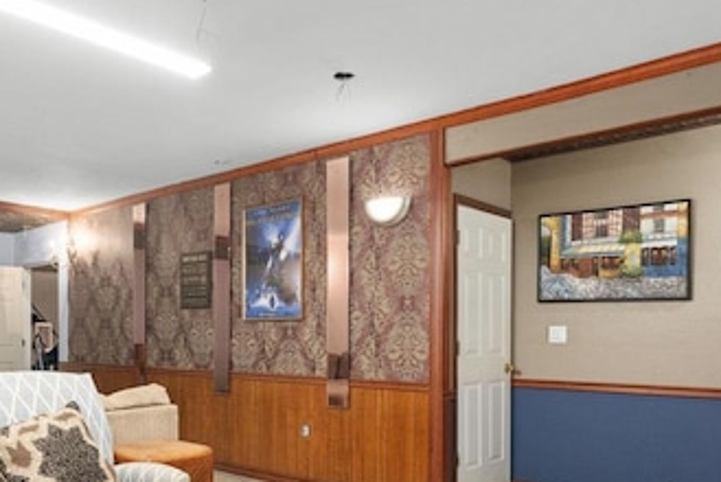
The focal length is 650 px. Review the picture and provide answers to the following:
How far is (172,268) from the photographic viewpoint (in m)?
5.67

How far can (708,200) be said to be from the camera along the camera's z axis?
4616mm

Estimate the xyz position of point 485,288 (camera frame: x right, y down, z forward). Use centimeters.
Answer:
(82, 35, 474)

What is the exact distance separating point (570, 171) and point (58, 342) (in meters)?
5.33

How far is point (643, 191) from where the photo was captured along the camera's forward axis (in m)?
4.79

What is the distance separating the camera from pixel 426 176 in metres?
4.40

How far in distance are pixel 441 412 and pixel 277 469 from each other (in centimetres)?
145

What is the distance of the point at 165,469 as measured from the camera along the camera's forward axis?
2.29 metres

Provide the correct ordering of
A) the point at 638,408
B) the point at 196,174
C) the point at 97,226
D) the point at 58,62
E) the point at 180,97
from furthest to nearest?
the point at 97,226, the point at 196,174, the point at 638,408, the point at 180,97, the point at 58,62

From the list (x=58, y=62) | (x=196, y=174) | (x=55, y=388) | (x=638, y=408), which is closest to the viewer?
(x=55, y=388)

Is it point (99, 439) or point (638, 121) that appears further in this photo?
point (638, 121)

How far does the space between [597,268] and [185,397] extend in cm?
336

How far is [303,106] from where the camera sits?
399 cm

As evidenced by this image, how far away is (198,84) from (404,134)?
1.51 metres

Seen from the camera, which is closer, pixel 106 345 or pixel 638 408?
pixel 638 408

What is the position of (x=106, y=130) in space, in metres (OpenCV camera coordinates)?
(-1.69, -0.74, 4.17)

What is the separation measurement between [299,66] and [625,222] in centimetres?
260

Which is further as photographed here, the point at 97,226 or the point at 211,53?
the point at 97,226

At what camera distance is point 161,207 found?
587 cm

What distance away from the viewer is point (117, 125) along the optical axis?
4.10m

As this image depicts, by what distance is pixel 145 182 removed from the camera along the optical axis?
5.65 metres

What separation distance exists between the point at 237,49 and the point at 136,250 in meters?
3.36

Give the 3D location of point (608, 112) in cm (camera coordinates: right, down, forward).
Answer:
(123, -64, 384)
